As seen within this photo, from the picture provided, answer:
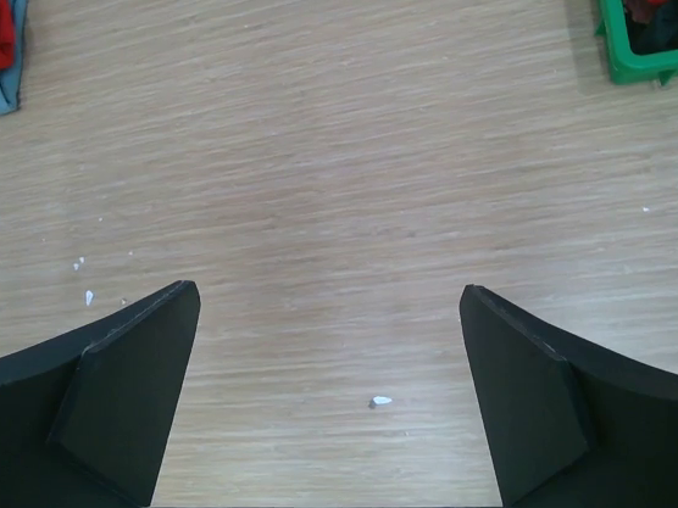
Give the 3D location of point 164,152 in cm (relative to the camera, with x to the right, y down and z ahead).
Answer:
(-19.8, -11.5, 53.5)

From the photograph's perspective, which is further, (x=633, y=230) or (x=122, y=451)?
(x=633, y=230)

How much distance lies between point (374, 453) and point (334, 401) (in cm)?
5.9

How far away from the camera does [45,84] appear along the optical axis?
1.935 ft

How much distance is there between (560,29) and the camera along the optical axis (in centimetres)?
44.7

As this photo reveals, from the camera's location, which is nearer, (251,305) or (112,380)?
(112,380)

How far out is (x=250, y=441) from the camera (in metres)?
0.470

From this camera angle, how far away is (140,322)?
110 millimetres

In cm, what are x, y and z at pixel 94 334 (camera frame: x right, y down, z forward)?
(-5.2, 1.7, 10.2)

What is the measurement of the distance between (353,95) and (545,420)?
1.452ft

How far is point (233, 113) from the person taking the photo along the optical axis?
0.520 metres

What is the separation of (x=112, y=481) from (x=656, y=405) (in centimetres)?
9.7

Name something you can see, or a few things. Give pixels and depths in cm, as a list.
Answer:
- green bin (640, 61): 36.9 cm

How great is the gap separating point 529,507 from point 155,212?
50.2 centimetres

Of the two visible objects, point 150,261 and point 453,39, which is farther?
point 150,261

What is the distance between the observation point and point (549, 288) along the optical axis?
1.386 feet

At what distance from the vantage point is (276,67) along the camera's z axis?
1.688 ft

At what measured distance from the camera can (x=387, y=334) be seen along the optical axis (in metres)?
0.451
